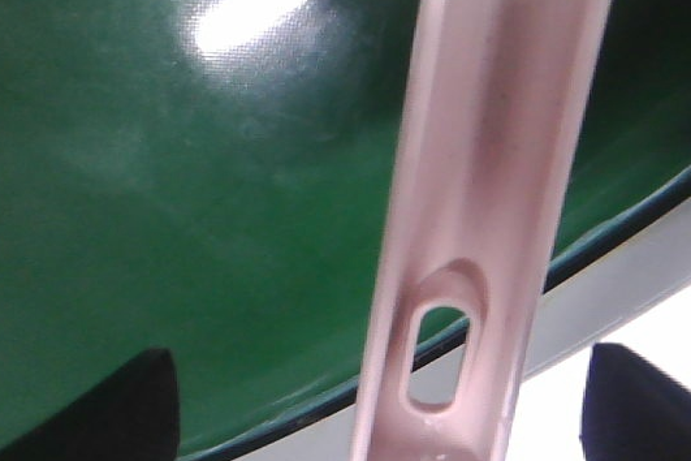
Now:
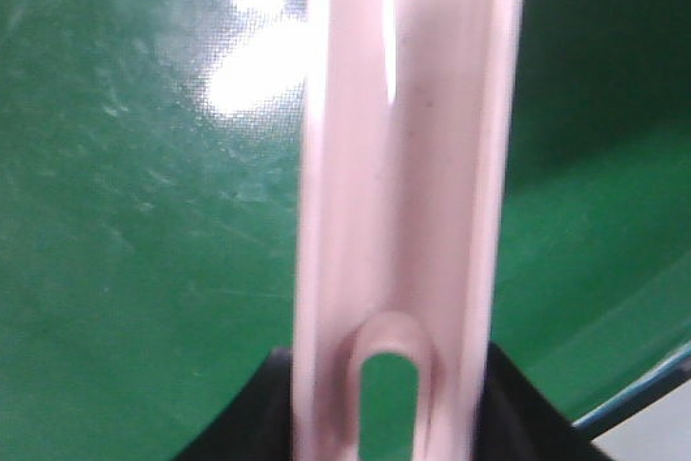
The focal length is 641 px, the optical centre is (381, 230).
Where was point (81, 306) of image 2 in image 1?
[41, 42]
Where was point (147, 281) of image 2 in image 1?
out of view
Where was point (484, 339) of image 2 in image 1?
moved
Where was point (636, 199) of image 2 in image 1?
out of view
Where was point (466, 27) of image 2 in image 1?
out of view
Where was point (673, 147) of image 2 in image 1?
out of view
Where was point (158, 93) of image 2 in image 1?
out of view
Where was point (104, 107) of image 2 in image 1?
out of view
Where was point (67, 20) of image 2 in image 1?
out of view
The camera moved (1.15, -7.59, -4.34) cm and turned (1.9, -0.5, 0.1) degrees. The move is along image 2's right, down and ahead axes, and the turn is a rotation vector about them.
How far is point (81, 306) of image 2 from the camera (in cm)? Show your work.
In image 1: (41, 42)
Lens distortion: small
Corrected for the turn = (41, 42) rotated by (-1.9, 0.5, -0.1) degrees = (51, 66)
Parallax in y = 66 − 306 = -240 px
Pixels from centre = 66 − 230 = -164 px
Depth = (focal length × move down − pixels from centre × move ahead) ÷ parallax = (641 × (-7.59) − (-164) × (-4.34)) ÷ (-240) = (-4865.19 − 711.76) ÷ (-240) = -5576.95 ÷ (-240) = 23.2 cm
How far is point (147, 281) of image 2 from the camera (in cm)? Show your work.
In image 1: out of view, so can't triangulate
Estimated depth ≈ 22.5 cm
